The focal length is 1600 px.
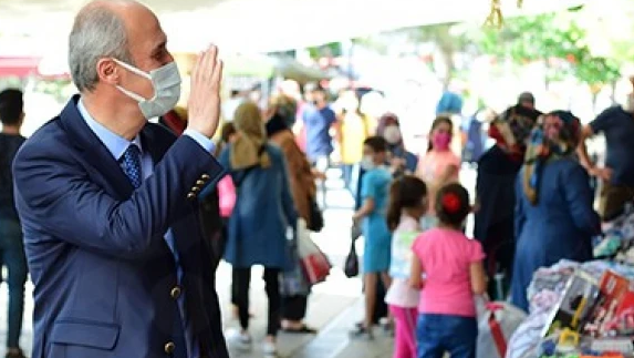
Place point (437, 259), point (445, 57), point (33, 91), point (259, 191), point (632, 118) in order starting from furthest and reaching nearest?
point (445, 57) > point (33, 91) > point (632, 118) > point (259, 191) > point (437, 259)

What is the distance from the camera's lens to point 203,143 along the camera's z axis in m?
4.01

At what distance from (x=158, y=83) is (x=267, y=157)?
350 inches

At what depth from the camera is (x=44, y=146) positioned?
405cm

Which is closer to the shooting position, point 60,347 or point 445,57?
point 60,347

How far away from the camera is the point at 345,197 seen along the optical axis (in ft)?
105

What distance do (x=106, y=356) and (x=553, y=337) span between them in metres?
4.22

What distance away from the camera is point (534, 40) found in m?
46.1

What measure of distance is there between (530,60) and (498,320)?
41.3 m

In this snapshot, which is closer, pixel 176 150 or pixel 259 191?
pixel 176 150

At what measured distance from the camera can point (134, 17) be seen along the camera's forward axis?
4.12 m

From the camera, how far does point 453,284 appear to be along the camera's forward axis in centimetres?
899

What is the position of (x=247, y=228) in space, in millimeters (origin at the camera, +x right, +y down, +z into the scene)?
(-555, 398, 12814)

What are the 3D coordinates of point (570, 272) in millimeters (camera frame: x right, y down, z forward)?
(1451, 532, 9081)

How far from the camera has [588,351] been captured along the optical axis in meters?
7.48

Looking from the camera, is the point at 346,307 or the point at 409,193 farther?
the point at 346,307

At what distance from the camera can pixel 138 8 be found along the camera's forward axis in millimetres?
4157

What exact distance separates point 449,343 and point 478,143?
17.3 m

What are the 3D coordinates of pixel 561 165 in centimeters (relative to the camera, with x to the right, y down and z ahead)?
(157, -9, 1019)

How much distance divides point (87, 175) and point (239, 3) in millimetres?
9226

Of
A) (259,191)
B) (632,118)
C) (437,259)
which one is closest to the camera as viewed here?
(437,259)

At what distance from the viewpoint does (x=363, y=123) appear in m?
26.0

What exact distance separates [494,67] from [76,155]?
65120 millimetres
